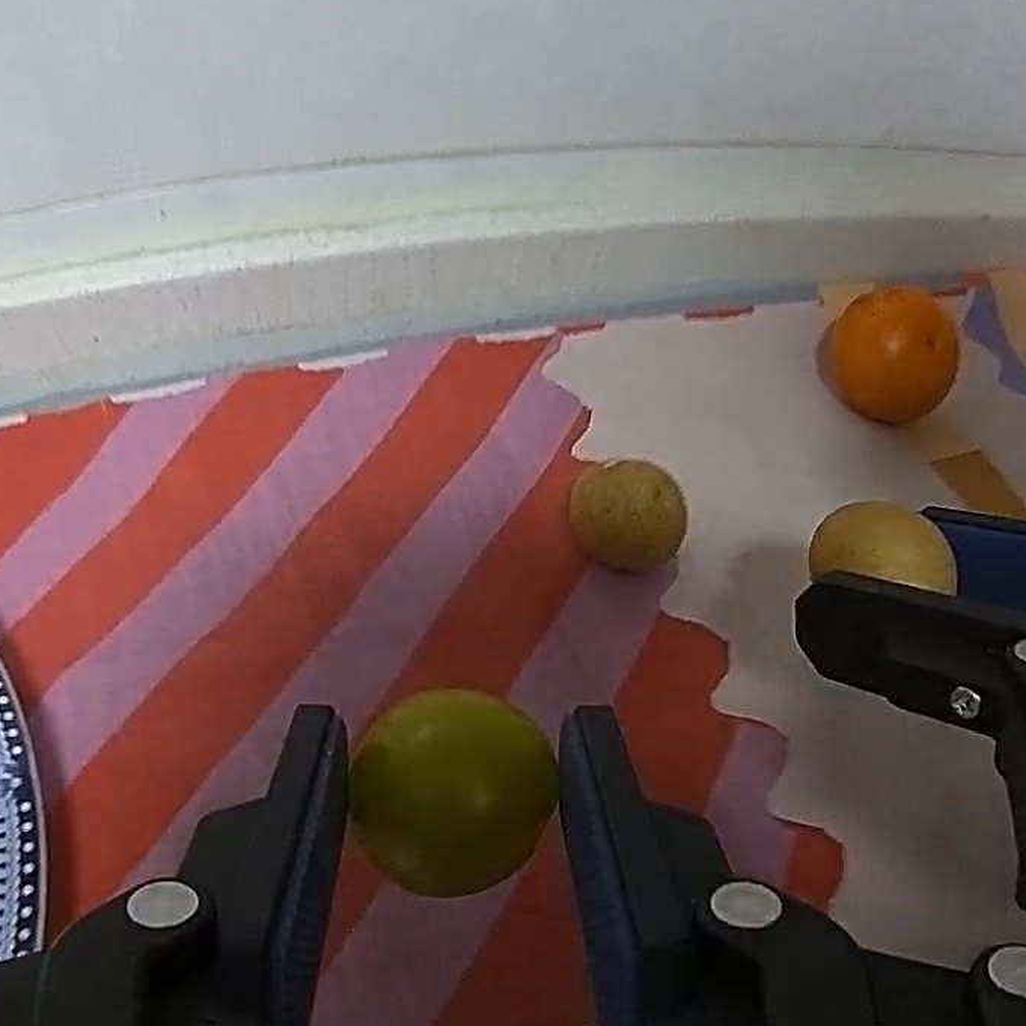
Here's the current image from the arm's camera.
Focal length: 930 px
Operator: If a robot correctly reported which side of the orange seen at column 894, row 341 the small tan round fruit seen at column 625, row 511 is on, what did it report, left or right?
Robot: left
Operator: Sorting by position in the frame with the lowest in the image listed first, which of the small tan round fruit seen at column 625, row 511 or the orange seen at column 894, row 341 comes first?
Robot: the small tan round fruit
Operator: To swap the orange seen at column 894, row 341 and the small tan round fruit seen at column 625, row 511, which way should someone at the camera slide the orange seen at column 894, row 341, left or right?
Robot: left
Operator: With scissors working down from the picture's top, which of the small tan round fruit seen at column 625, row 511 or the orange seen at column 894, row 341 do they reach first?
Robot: the orange
